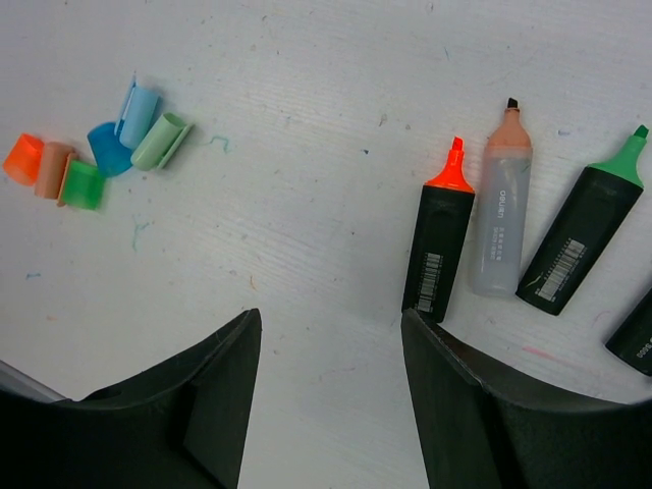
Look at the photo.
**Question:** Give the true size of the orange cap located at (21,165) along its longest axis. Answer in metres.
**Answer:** 0.036 m

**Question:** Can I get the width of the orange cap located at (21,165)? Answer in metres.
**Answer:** 0.024 m

